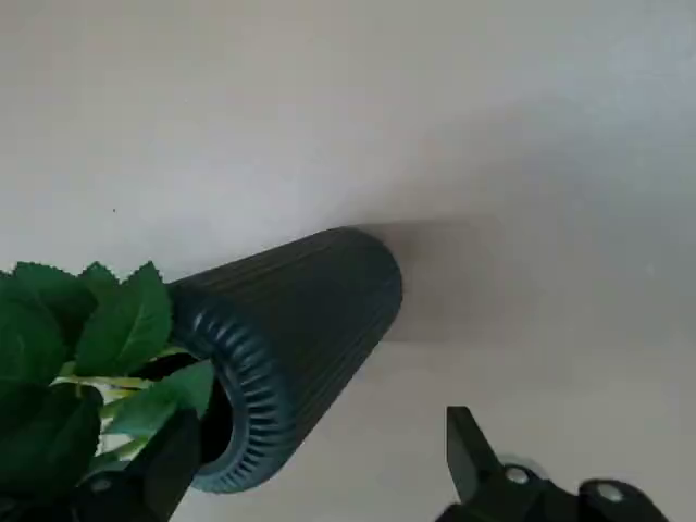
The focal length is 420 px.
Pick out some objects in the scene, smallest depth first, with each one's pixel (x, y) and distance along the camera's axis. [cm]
- green leafy plant: [73, 406]; 12.9 cm
- dark ribbed vase: [284, 328]; 16.4 cm

